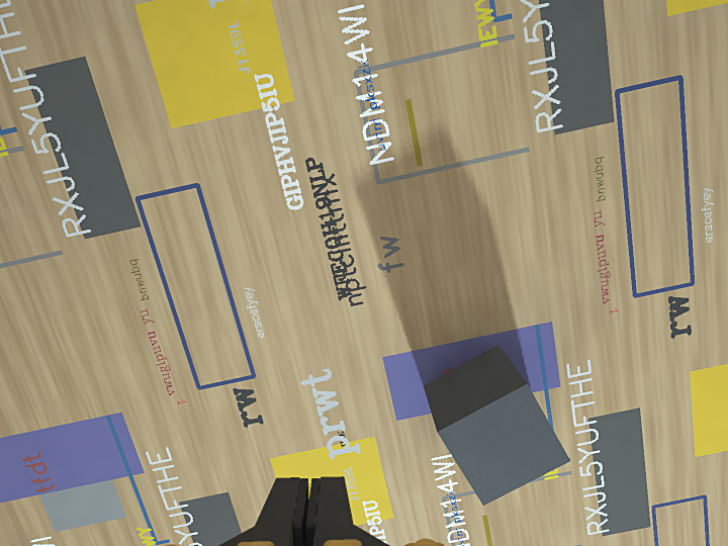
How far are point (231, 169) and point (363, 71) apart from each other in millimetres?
59

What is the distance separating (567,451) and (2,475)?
0.781 ft

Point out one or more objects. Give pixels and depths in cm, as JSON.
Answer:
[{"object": "cube", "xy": [493, 425], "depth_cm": 17.3}]

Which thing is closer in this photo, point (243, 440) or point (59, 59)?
point (59, 59)

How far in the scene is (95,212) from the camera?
0.19 meters

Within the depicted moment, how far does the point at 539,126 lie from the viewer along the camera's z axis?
183 millimetres

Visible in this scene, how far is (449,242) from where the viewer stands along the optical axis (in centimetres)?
19.2

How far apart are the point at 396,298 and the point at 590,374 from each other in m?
0.09

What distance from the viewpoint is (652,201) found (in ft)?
0.62

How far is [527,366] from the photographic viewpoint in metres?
0.21

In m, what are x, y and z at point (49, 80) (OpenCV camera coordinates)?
(-0.109, -0.067, 0.175)

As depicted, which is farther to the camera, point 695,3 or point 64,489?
point 64,489

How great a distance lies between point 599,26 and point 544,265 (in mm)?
85

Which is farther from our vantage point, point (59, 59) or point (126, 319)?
point (126, 319)

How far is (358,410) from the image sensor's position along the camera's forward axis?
0.21 m

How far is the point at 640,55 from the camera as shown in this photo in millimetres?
178

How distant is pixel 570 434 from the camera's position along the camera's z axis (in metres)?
0.21

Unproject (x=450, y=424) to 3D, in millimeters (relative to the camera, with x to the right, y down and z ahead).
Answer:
(30, 52, 173)
